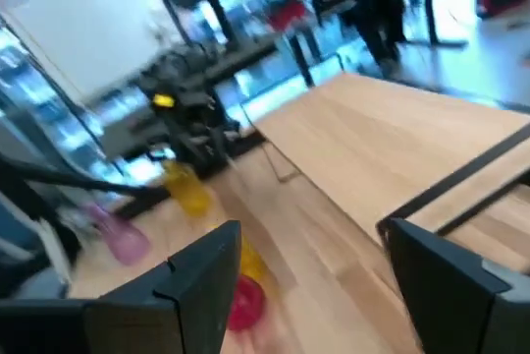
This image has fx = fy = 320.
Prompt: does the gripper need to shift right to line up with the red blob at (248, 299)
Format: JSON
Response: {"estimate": false}

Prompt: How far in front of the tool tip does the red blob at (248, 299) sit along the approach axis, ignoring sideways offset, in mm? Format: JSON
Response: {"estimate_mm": 221}

